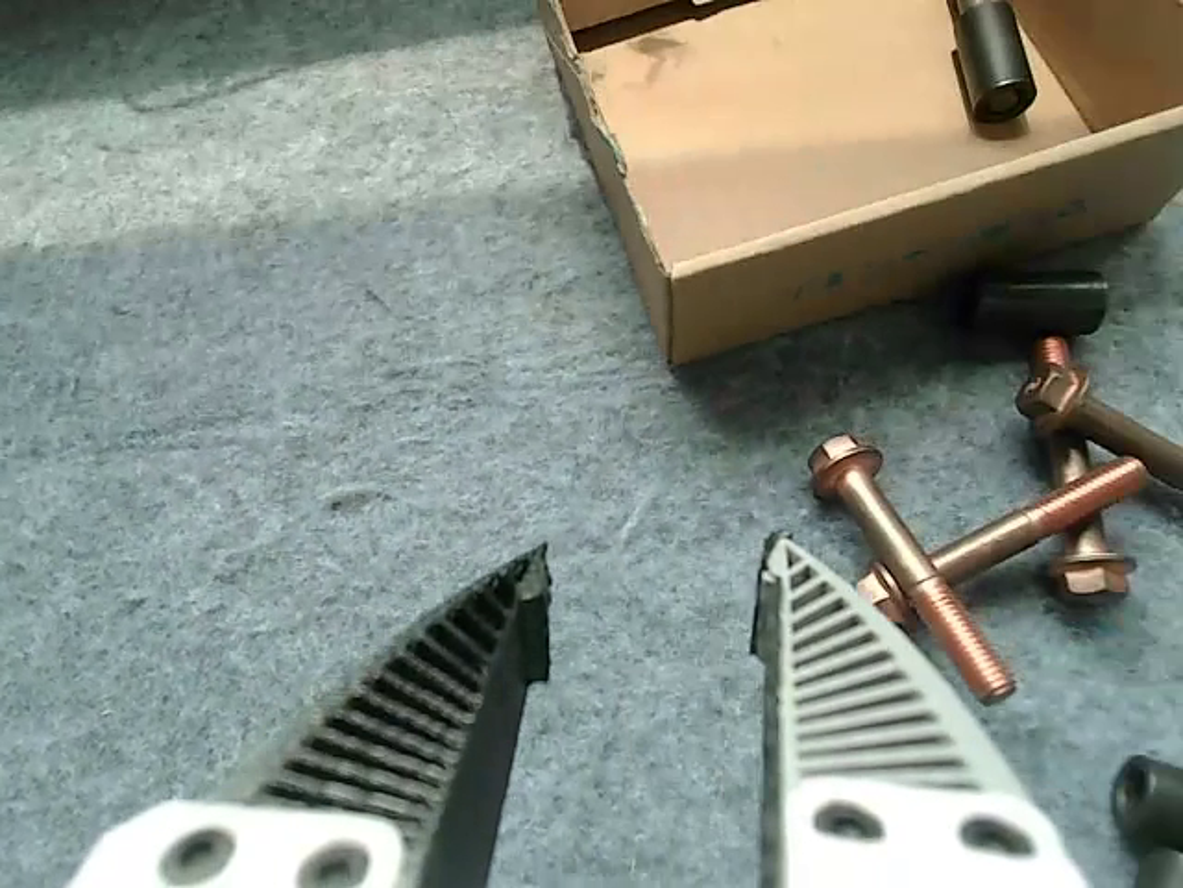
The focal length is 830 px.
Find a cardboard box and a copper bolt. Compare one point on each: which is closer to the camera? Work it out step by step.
Cardboard box: at (799, 174), depth ≈ 26.5 cm
Copper bolt: at (843, 467), depth ≈ 21.8 cm
Comparison: 21.8 < 26.5
Answer: copper bolt
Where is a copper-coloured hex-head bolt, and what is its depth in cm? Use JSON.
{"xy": [1054, 398], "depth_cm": 20.9}
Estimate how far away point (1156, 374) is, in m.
0.231
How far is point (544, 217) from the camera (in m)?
0.272
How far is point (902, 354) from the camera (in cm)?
24.1
